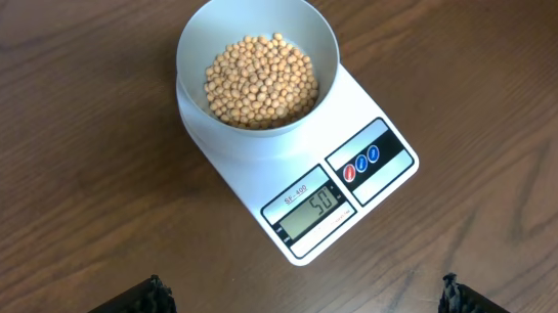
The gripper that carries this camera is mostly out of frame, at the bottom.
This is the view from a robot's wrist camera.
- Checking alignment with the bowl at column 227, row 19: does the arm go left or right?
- Left
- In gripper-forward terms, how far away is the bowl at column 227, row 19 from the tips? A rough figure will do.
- Roughly 228 mm
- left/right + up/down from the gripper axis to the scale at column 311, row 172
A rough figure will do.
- 2 mm to the right / 48 mm down
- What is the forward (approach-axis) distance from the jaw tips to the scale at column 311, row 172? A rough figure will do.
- Roughly 198 mm
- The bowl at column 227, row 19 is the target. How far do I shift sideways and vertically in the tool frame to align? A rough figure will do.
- 66 mm to the left / 74 mm up
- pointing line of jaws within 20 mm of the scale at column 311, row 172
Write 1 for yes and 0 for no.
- 0
